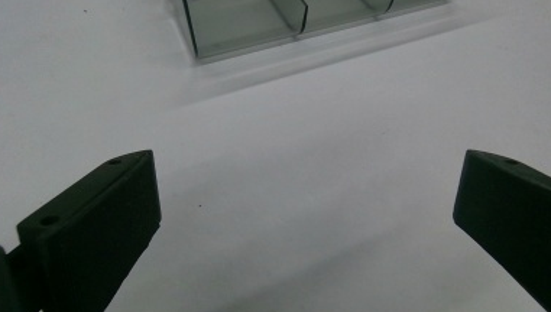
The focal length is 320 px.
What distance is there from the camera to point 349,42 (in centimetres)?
18.8

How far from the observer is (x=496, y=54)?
18.8cm

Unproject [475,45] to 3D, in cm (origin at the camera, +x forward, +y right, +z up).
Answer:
(19.1, 12.5, 6.9)

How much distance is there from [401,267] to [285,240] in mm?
48

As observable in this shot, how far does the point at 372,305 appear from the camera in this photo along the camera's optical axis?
0.118 m

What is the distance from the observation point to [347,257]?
12.6cm

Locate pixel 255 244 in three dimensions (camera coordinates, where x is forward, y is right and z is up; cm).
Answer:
(12.7, -0.8, -3.6)

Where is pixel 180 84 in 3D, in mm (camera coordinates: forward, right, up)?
(167, -50, 38)

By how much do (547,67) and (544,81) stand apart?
1.4 centimetres

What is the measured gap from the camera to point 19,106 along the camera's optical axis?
6.16 inches

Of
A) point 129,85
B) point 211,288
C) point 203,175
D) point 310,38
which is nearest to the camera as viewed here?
point 211,288

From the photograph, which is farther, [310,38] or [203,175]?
[310,38]

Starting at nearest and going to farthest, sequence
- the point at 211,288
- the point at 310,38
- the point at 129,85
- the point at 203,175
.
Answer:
the point at 211,288, the point at 203,175, the point at 129,85, the point at 310,38

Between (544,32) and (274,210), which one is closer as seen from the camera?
(274,210)

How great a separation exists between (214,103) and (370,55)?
0.313 feet

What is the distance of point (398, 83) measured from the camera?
17.4cm

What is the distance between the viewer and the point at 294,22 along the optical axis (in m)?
0.170

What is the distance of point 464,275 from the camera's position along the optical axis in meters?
0.124

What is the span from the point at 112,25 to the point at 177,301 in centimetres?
16.0

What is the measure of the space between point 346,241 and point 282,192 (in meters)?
0.034

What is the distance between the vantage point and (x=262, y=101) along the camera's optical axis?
0.537ft

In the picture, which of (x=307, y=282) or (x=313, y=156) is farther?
(x=313, y=156)
